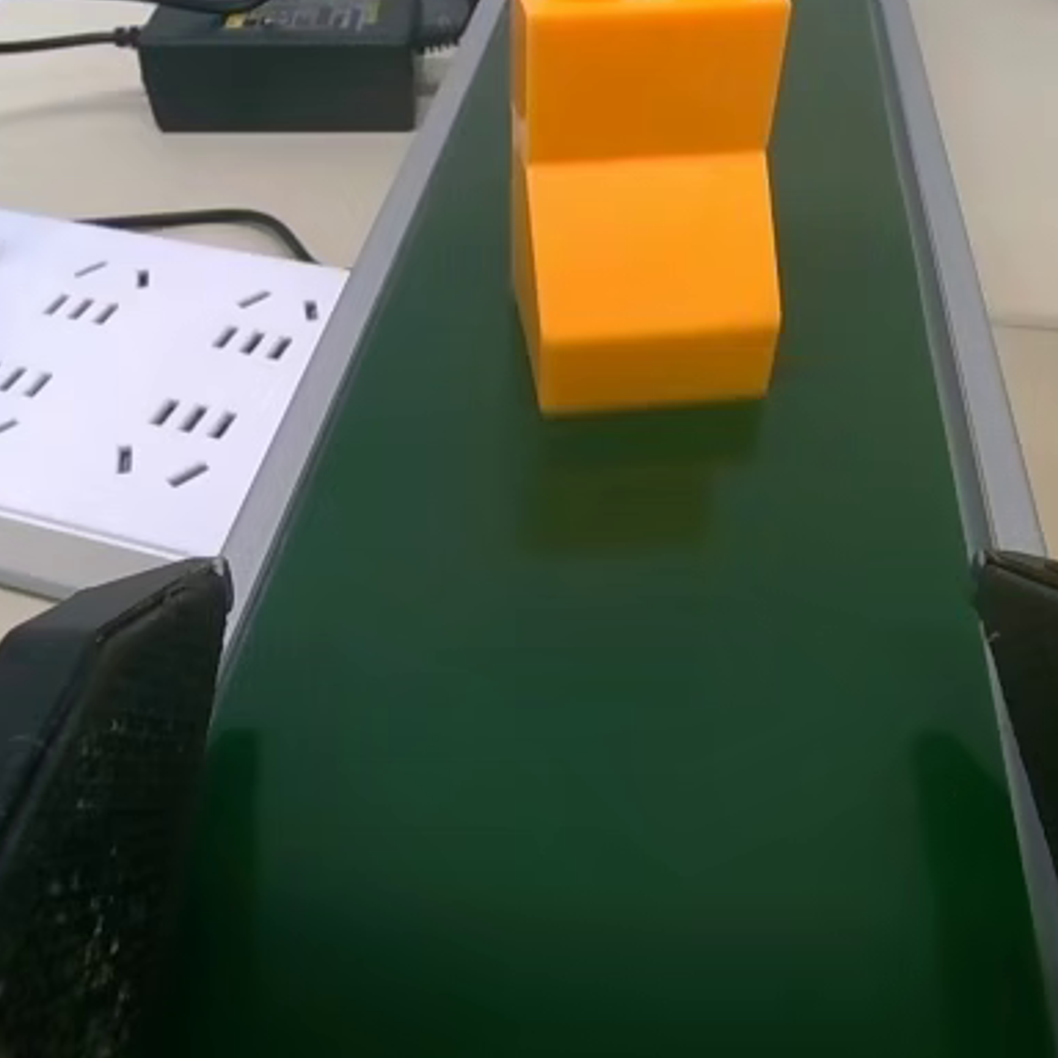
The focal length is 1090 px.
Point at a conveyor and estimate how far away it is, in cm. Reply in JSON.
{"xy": [654, 734], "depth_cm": 10.6}
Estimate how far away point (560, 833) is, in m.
0.10
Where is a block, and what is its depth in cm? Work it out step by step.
Location: (646, 169)
Opposite edges: (511, 170), (770, 170)
Size in the image = 770 - 511 = 259 px
True size: about 3.2 cm
Depth = focal length * true size / size in the image = 1090 * 3.2 / 259 = 13.5 cm
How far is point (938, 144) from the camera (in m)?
0.19
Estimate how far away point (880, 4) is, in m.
0.24
